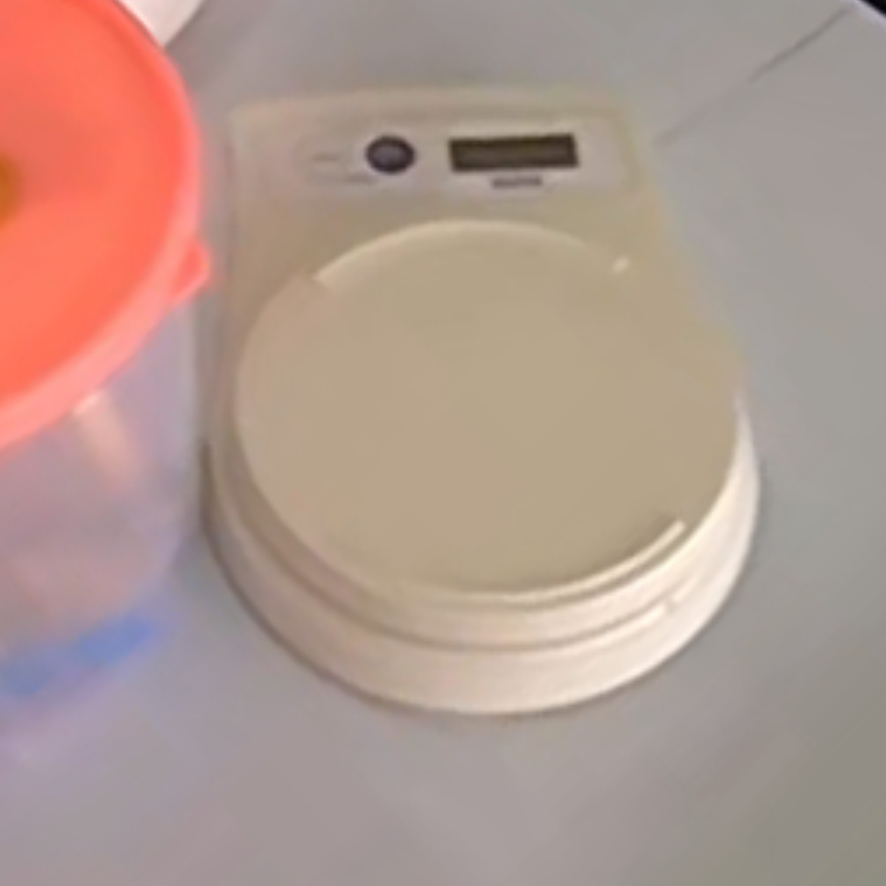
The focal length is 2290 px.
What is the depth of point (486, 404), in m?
0.579
